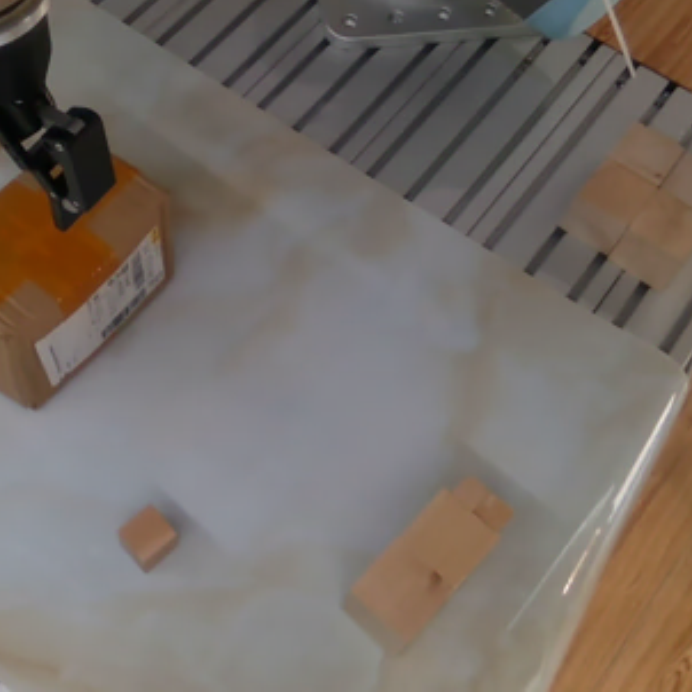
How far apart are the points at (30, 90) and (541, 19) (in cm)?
52.5
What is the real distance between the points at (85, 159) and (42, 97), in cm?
3.9
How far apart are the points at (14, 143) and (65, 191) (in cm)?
4.0
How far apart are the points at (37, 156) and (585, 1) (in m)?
0.511
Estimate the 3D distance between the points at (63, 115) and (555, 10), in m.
0.506
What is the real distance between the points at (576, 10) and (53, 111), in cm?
51.0
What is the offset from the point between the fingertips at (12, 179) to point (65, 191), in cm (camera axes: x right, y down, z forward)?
4.0, 1.2, -5.9
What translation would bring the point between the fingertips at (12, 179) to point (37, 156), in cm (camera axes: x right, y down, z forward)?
2.7, -0.6, -7.2
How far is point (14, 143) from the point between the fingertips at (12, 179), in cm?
8.3
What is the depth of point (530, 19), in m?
0.905
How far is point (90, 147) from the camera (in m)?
0.560
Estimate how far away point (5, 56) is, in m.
0.509
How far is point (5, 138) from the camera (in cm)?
56.6
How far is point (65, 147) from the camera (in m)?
0.540
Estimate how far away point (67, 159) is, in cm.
54.8
